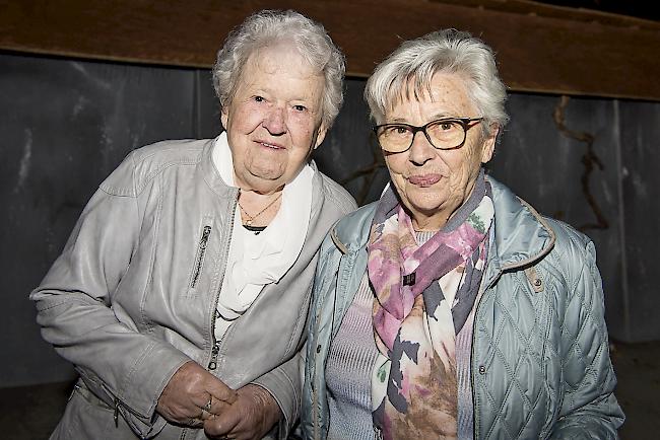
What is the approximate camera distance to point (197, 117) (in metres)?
3.05

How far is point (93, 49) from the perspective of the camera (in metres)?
2.67

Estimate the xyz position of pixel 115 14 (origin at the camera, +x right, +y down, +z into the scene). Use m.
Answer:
(-1.03, -0.98, 2.68)

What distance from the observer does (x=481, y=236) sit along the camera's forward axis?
4.64ft

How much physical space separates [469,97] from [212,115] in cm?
193

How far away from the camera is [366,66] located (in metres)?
3.16

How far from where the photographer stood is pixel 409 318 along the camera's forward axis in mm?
1417

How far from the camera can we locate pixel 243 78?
1.55 metres

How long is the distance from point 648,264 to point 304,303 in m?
3.60

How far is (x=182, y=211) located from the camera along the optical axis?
1.48 metres

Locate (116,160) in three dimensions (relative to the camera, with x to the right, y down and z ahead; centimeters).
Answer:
(-112, -31, 295)

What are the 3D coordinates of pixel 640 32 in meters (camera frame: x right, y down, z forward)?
(2.15, -1.30, 3.90)

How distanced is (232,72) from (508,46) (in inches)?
97.5

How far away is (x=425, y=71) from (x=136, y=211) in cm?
83

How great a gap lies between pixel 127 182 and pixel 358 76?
6.45ft

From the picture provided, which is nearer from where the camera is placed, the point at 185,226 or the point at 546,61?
the point at 185,226

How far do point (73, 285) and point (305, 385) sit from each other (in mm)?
671

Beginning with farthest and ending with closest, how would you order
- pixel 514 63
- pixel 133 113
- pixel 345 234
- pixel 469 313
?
pixel 514 63
pixel 133 113
pixel 345 234
pixel 469 313

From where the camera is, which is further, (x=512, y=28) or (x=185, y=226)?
(x=512, y=28)

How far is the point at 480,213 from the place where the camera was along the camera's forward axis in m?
1.46

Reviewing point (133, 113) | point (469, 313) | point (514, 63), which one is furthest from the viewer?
point (514, 63)

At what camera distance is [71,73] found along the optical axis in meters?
2.84

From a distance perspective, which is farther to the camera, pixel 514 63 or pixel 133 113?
pixel 514 63
